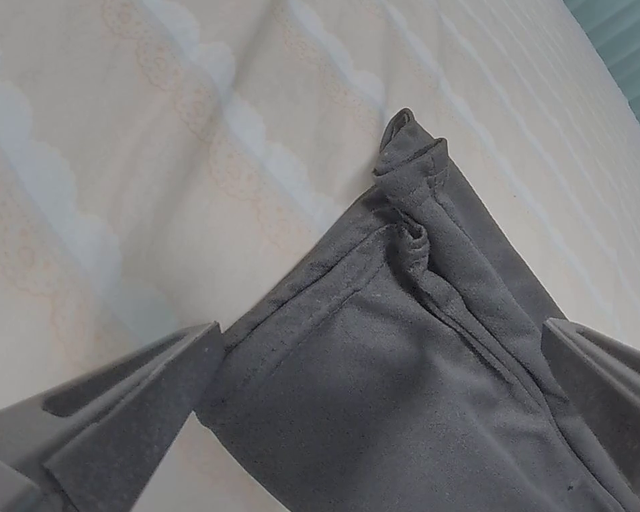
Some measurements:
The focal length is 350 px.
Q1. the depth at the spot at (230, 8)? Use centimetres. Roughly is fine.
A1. 14 centimetres

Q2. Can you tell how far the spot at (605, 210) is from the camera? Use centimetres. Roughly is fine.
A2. 34 centimetres

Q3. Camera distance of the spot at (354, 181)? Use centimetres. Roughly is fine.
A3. 16 centimetres

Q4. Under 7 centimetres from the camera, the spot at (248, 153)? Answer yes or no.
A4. no

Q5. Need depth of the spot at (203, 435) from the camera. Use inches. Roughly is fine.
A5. 4 inches

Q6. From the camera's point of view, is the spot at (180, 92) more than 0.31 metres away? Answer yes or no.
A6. no

